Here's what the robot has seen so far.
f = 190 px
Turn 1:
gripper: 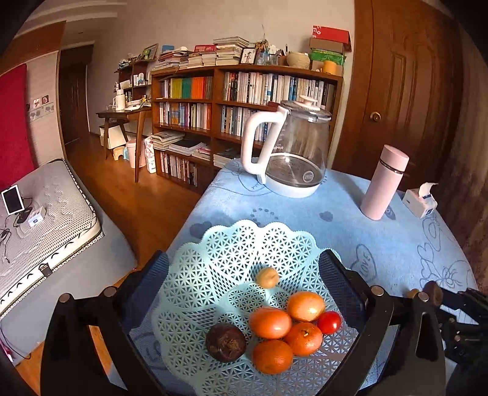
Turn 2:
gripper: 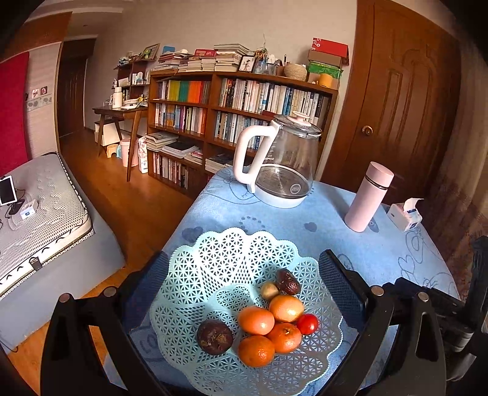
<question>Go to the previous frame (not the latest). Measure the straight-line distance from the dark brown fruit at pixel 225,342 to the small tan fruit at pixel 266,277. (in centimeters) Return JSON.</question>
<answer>{"value_cm": 9.5}</answer>
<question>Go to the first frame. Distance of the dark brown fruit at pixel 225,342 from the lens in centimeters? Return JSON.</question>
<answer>{"value_cm": 13.1}</answer>
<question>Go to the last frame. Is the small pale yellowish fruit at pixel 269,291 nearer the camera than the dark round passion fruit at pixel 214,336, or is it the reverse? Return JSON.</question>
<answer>{"value": "dark round passion fruit"}</answer>
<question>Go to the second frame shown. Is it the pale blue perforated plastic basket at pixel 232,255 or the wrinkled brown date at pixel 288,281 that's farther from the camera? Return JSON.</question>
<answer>{"value": "pale blue perforated plastic basket"}</answer>
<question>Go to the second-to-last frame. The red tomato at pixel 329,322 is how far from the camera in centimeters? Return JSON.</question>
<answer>{"value_cm": 14.8}</answer>
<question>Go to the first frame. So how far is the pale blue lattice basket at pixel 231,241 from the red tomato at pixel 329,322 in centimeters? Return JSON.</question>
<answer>{"value_cm": 14.7}</answer>
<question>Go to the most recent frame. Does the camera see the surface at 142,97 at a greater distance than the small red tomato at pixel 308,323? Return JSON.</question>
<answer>{"value": true}</answer>
